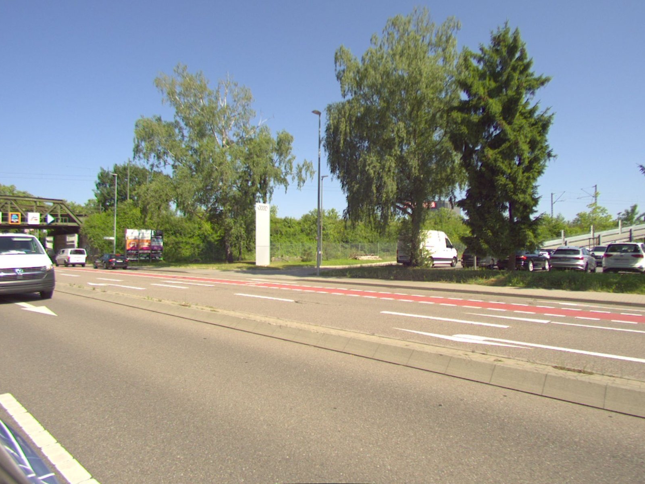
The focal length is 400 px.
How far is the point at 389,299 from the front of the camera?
43.0ft

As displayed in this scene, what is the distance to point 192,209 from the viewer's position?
3678 cm

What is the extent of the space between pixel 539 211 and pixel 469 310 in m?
10.3

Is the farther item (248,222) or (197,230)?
(197,230)

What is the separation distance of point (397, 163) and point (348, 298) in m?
10.3

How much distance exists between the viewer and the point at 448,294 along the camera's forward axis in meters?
15.9

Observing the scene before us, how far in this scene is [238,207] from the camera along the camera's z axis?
43.0 metres

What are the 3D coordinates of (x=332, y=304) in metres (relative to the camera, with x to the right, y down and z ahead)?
(0.29, 1.67, 11.09)

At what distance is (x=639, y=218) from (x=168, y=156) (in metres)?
80.7

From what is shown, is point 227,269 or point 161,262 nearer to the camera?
point 227,269

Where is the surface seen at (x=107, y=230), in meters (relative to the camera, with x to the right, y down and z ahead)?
(-28.10, -1.48, 53.31)

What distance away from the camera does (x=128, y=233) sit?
4644cm

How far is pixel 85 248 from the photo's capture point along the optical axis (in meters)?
53.3

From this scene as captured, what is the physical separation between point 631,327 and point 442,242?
20590 mm

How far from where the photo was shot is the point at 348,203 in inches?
1079

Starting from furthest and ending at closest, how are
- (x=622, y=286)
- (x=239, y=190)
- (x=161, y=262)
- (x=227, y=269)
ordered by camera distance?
1. (x=161, y=262)
2. (x=239, y=190)
3. (x=227, y=269)
4. (x=622, y=286)

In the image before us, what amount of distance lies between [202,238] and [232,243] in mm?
17712

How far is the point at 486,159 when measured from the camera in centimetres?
1789

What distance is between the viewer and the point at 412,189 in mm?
22349

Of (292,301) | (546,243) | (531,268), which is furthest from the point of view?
(531,268)

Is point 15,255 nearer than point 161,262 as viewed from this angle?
Yes

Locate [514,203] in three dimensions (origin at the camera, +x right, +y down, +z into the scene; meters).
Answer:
(9.17, -1.77, 18.89)

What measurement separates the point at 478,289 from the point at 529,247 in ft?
12.5
